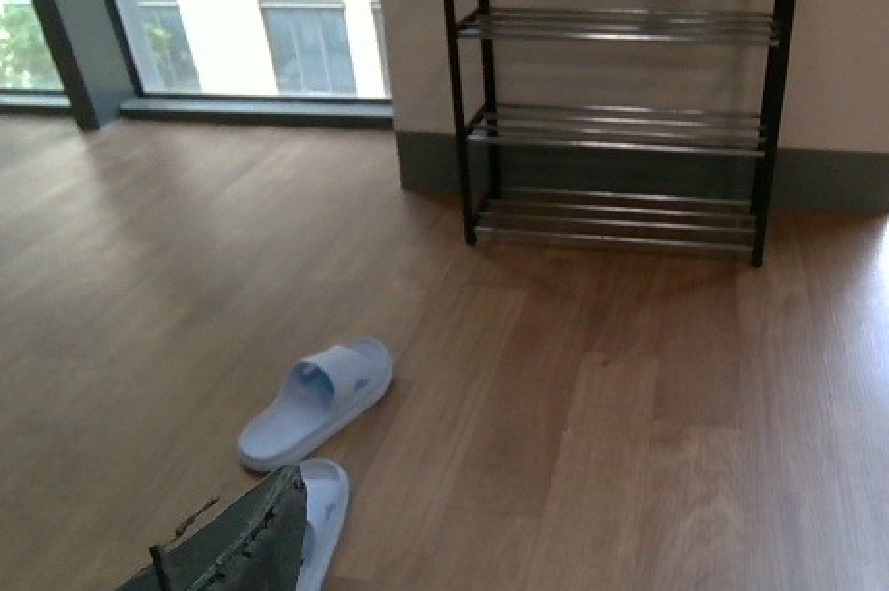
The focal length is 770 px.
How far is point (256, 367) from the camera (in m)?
1.010
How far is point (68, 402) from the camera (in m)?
0.951
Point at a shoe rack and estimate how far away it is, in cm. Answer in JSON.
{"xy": [663, 223], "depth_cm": 137.9}
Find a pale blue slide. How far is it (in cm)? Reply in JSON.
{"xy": [333, 387], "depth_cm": 91.5}
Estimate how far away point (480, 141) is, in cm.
139.7
